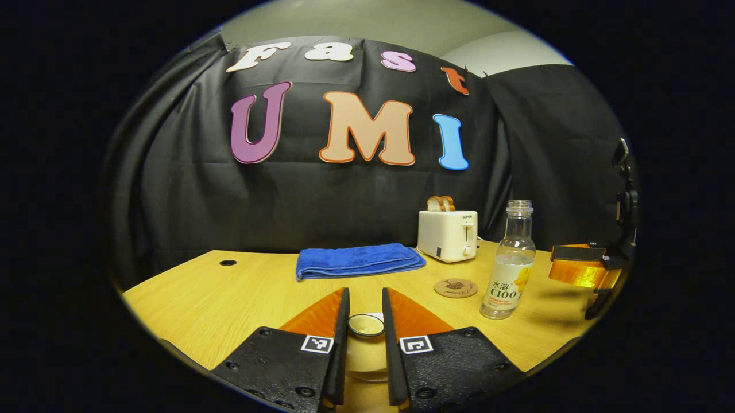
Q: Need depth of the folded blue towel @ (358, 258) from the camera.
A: Approximately 48.0 centimetres.
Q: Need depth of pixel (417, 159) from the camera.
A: Approximately 63.6 centimetres.
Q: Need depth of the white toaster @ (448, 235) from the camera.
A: Approximately 45.9 centimetres.
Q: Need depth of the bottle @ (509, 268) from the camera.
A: Approximately 16.1 centimetres.
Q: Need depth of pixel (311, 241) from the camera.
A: Approximately 57.4 centimetres.
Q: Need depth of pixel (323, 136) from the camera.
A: Approximately 54.4 centimetres.
